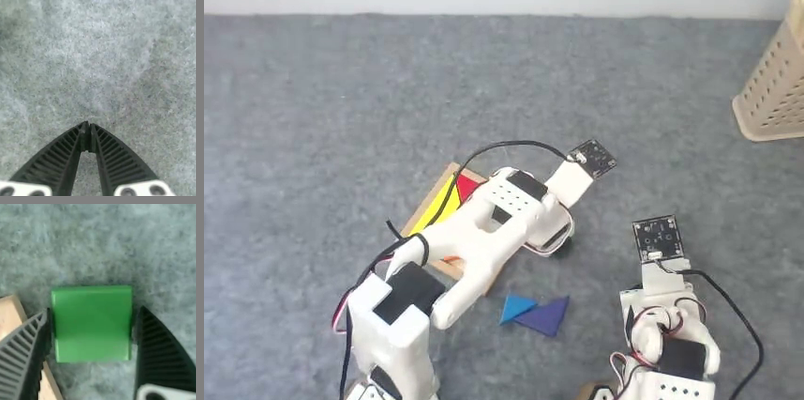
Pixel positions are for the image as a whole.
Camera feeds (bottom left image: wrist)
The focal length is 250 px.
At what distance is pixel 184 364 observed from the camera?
9.1cm

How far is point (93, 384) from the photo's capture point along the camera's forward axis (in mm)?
134

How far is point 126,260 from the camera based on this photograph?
11.5 cm

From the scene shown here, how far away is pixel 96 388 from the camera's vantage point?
5.32 inches

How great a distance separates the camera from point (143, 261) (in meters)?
0.116

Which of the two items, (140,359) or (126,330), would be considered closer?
(140,359)

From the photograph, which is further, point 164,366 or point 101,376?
point 101,376

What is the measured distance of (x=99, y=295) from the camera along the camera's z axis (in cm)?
11.2

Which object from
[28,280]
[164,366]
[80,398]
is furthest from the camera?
[80,398]

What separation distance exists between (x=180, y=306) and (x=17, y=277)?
7.8 cm

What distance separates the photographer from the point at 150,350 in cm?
9.7

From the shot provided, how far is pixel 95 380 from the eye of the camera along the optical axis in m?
0.134

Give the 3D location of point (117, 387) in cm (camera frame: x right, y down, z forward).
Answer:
(1.0, 4.4, 13.6)

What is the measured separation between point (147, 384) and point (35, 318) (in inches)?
2.12

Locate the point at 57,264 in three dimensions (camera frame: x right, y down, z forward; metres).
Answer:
(-0.018, -0.017, 0.114)

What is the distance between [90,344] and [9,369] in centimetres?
4.4

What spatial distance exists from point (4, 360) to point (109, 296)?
50mm
